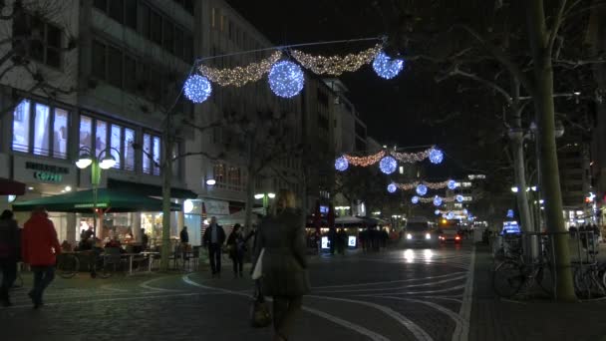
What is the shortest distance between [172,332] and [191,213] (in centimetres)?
3441

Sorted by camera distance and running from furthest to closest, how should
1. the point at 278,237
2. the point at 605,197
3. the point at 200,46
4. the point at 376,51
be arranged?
the point at 605,197, the point at 200,46, the point at 376,51, the point at 278,237

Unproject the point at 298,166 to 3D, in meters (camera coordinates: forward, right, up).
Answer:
(70.75, -0.49, 0.49)

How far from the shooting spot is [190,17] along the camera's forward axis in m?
42.1

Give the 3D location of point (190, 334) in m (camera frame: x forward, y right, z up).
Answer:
(9.26, -1.61, -2.36)

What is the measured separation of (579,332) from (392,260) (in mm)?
21324

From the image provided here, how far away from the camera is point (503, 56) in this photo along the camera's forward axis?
13.8 m

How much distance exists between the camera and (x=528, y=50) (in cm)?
1836

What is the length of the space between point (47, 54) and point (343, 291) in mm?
18325

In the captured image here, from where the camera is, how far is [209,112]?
46906 mm

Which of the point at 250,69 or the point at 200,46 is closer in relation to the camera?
the point at 250,69

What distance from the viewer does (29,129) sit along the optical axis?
2708 centimetres

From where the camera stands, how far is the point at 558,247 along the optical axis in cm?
1288

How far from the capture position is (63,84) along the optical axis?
27.7 meters

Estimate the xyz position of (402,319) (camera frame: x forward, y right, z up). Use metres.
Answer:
(10.75, 1.66, -2.49)

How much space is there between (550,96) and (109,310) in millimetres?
9837

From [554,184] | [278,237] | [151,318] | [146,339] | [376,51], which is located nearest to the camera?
[278,237]

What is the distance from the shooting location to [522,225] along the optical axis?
2516 cm

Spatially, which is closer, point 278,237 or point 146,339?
point 278,237

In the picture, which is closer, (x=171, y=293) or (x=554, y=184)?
(x=554, y=184)

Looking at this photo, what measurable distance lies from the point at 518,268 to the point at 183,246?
16806mm

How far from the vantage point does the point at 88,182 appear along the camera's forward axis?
3075cm

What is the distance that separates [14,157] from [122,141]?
29.1 feet
